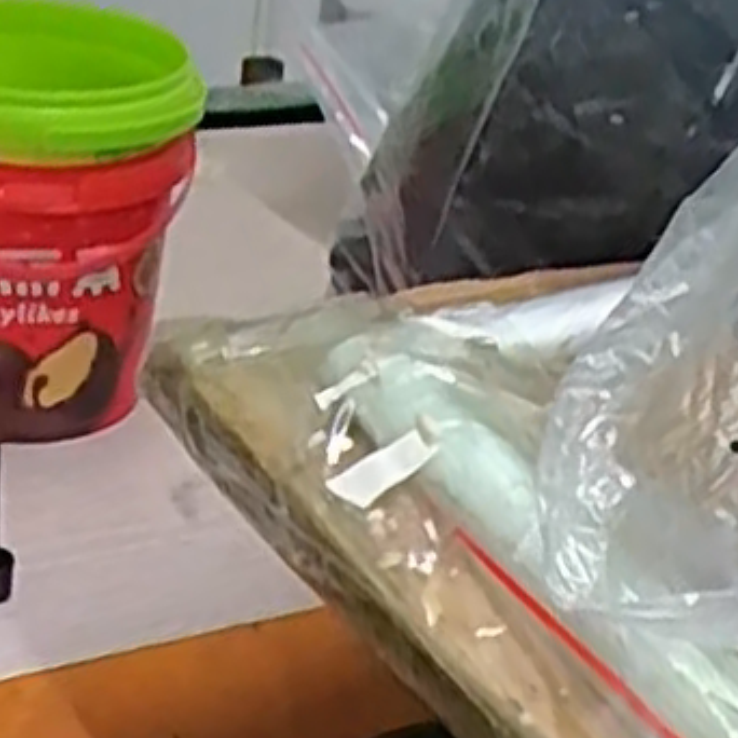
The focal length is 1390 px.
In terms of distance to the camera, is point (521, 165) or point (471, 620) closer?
point (471, 620)

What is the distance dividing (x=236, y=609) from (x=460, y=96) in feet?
0.650

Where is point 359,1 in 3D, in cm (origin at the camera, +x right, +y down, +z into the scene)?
(-0.6, -21.0, 80.7)

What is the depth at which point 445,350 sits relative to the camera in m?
0.362

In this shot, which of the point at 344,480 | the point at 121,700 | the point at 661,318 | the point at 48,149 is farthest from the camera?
the point at 48,149

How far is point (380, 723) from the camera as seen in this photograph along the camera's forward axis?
43.2 centimetres

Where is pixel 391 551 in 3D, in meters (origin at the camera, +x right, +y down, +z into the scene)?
(0.005, 0.040, 0.305)

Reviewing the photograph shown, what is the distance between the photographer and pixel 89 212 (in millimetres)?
528

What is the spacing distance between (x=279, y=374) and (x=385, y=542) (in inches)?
2.77

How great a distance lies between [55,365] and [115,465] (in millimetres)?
49

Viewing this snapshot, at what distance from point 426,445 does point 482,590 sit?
0.046 meters

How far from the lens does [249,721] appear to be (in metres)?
0.437

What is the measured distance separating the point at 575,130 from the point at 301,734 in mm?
214

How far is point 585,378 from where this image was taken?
0.817ft

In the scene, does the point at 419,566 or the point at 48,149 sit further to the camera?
the point at 48,149

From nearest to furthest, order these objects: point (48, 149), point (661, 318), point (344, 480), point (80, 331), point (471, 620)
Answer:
point (661, 318) < point (471, 620) < point (344, 480) < point (48, 149) < point (80, 331)

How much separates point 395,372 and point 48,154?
0.217 m

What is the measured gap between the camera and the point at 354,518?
315 millimetres

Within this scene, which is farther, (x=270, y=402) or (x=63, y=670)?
(x=63, y=670)

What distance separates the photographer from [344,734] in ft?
1.412

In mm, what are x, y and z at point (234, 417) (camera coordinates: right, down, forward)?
(-34, 12, 349)

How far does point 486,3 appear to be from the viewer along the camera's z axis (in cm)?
47.1

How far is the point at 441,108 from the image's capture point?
50.0 centimetres
